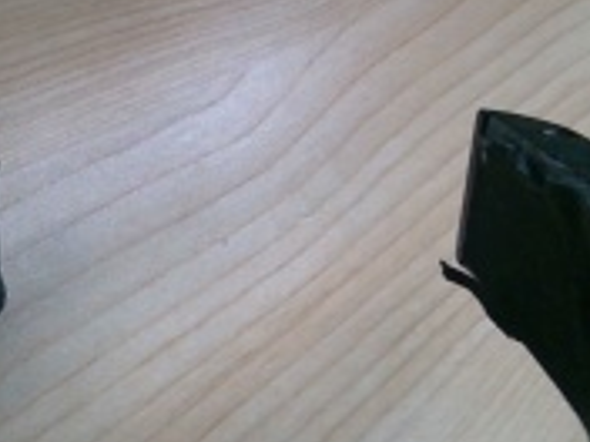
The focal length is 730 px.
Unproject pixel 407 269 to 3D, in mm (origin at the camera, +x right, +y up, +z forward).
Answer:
(24, -10, 171)

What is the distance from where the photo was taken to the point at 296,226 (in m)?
0.161

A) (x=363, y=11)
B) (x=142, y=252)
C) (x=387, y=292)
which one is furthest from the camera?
(x=363, y=11)

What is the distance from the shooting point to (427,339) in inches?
6.57

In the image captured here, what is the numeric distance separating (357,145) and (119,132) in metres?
0.058

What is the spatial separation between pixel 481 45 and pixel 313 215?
8.2cm

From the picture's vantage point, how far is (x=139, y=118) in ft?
0.493

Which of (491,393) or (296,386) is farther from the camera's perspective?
(491,393)

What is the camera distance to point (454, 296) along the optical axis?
175 millimetres

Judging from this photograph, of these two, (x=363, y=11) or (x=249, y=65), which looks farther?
(x=363, y=11)

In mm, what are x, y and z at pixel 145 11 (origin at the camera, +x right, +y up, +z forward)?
(-34, 48, 160)

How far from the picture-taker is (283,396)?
0.479 ft

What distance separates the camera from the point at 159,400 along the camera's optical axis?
133mm

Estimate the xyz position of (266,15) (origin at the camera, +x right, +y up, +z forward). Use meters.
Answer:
(-0.007, 0.051, 0.177)

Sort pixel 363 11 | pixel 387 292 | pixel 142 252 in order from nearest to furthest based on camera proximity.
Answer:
pixel 142 252 → pixel 387 292 → pixel 363 11

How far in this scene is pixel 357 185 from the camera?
0.565 feet

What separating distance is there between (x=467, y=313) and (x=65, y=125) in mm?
98

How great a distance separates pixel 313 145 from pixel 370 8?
0.049 meters

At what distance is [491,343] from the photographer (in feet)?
0.574

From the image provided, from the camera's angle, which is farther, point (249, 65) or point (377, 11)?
point (377, 11)

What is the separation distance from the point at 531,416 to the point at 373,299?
0.043 m

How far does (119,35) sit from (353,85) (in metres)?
0.060

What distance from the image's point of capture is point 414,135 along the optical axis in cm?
18.6
